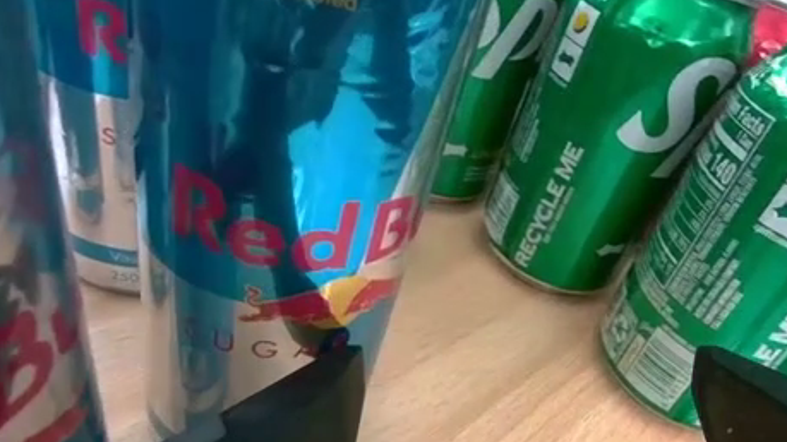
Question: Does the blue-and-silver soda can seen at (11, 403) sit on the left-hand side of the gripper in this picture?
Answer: yes

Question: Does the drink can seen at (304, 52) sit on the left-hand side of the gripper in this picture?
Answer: yes

